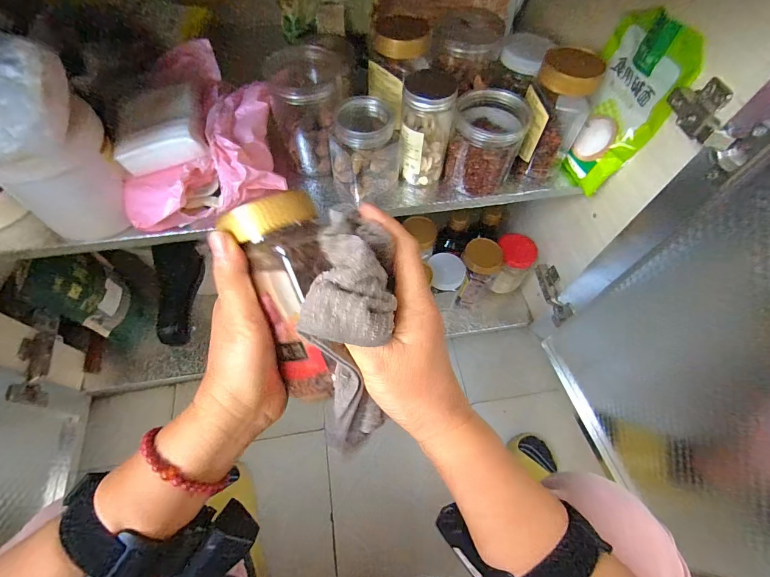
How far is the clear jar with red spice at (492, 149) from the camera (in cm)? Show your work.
Edges: (498, 88), (473, 196)
Physical span ≈ 13.7 cm
Span in the image = √((498 − 473)² + (196 − 88)²) = 111 px
Focal length ≈ 360 px
Depth = focal length × physical span / span in the image = 360 × 13.7 / 111 = 44.4 cm
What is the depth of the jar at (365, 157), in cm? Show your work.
Edges: (357, 96), (357, 204)
Physical span ≈ 13.1 cm
Span in the image = 204 − 96 = 108 px
Depth = focal length × physical span / span in the image = 360 × 13.1 / 108 = 43.7 cm
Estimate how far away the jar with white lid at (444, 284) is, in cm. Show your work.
Edges: (446, 252), (446, 307)
Physical span ≈ 10.5 cm
Span in the image = 307 − 252 = 55 px
Depth = focal length × physical span / span in the image = 360 × 10.5 / 55 = 68.7 cm
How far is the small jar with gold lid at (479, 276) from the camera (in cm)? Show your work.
Edges: (483, 237), (473, 306)
Physical span ≈ 13.0 cm
Span in the image = √((483 − 473)² + (306 − 237)²) = 70 px
Depth = focal length × physical span / span in the image = 360 × 13.0 / 70 = 66.9 cm
